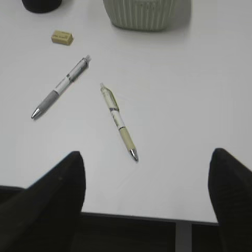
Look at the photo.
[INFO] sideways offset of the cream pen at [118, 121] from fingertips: left 4 cm
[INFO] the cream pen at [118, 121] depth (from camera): 38 cm
